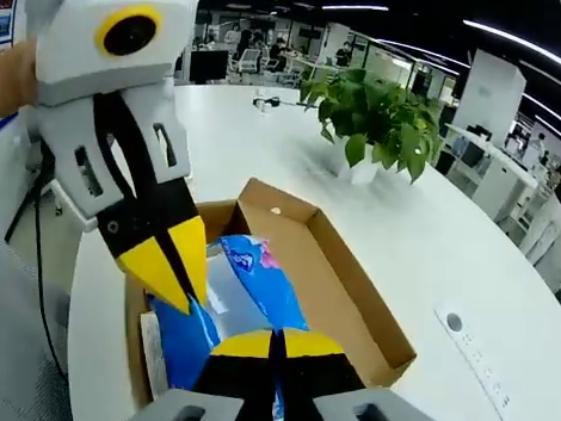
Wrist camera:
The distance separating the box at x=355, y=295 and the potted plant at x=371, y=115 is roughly 384 mm.
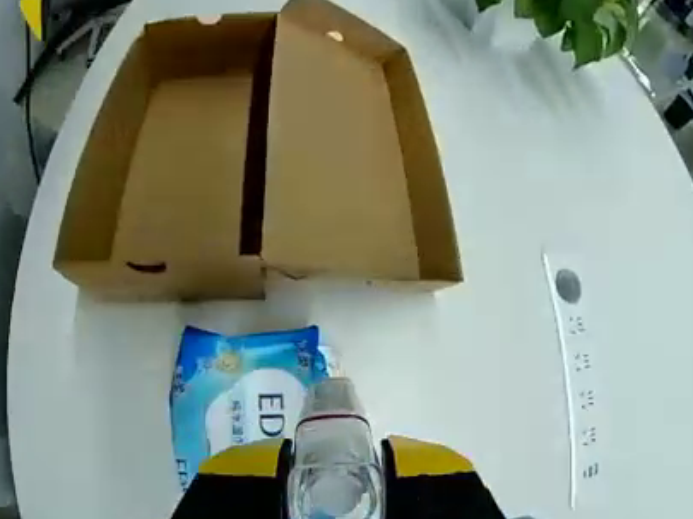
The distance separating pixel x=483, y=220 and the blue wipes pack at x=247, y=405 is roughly 288 mm.
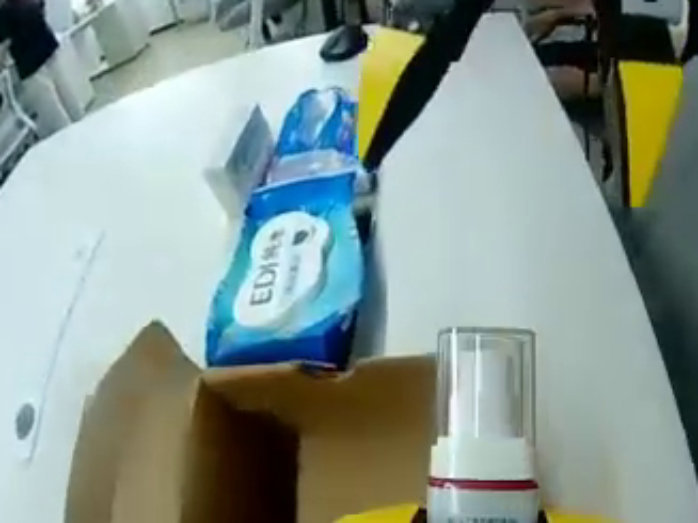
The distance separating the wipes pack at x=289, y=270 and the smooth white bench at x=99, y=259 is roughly 311 mm.
